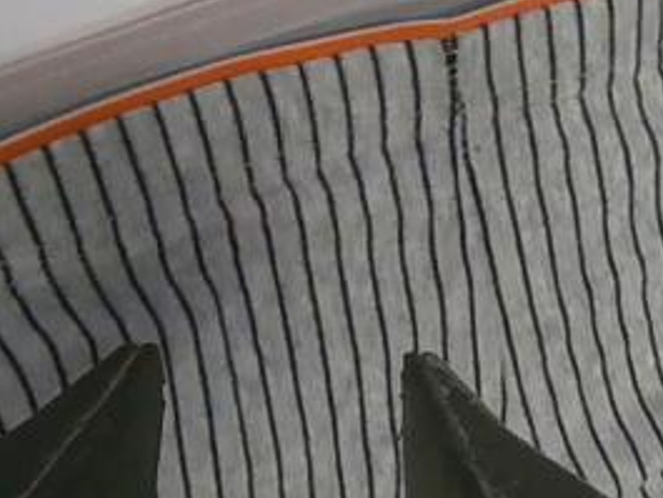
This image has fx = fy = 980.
The z-distance from the camera to the point at x=86, y=126 is 6 inches.
The z-distance from the camera to the point at x=18, y=1 is 6 inches.
The z-distance from the camera to the point at x=73, y=456 is 4 inches.
The z-distance from the camera to the point at x=141, y=329 is 7 inches.
The z-distance from the camera to the point at x=529, y=341 is 8 inches.
The z-distance from the camera to the point at x=479, y=198 is 8 inches.
